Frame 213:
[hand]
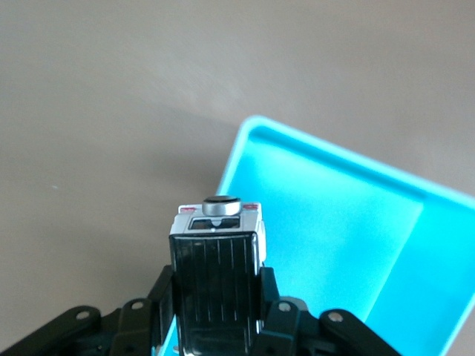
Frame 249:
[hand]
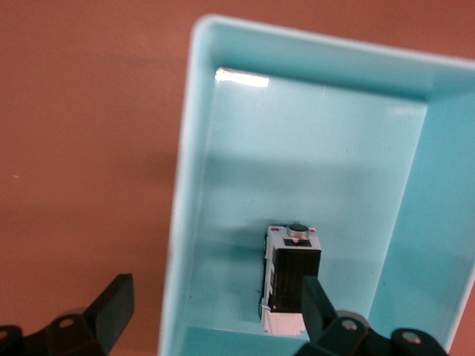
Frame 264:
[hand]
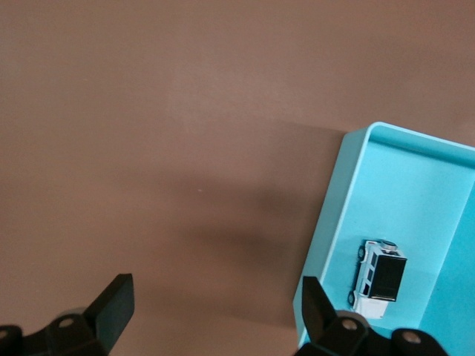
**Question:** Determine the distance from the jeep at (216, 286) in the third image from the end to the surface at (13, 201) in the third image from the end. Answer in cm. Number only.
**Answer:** 33.2

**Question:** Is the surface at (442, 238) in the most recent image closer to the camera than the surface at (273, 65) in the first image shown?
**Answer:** Nope

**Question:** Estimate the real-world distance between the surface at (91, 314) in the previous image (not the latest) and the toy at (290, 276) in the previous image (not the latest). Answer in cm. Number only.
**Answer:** 19.7

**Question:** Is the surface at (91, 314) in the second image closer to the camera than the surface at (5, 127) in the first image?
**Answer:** Yep

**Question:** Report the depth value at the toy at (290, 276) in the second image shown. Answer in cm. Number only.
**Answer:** 27.4

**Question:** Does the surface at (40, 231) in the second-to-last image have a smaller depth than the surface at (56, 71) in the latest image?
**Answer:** Yep

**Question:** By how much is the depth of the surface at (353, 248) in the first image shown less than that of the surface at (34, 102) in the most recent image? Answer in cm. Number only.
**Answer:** 8.8

